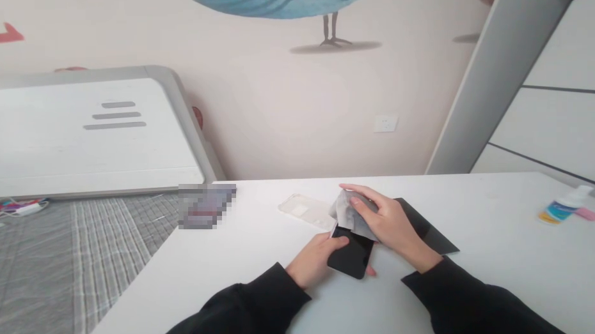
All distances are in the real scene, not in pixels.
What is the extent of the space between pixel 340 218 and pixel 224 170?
0.791 metres

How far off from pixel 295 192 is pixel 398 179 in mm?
288

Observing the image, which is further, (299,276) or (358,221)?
(358,221)

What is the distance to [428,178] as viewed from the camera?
0.557 meters

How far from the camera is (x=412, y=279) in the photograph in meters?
0.278

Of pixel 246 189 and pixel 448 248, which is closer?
pixel 448 248

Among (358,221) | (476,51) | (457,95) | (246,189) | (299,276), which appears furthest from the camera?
(457,95)

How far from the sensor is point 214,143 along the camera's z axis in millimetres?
873

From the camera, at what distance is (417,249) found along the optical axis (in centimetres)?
26.8

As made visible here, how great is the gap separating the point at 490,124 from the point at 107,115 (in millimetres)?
1289

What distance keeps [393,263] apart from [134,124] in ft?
2.815

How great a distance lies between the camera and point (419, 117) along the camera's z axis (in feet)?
2.755

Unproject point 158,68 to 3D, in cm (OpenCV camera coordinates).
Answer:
(-40.9, -38.7, 58.2)

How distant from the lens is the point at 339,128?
2.866ft

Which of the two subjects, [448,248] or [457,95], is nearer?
[448,248]

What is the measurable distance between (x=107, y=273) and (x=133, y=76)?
726 millimetres

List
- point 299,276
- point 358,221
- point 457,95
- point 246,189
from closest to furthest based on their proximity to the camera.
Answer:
point 299,276, point 358,221, point 246,189, point 457,95

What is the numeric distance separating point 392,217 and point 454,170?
81.0 centimetres

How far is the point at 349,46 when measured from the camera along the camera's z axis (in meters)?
0.661

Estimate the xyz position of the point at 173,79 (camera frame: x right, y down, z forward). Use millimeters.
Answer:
(-376, -353, 604)

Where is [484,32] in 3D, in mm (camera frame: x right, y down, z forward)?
(591, -568, 617)

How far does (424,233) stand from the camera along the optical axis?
1.247 feet

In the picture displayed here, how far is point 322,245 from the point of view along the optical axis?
274 mm
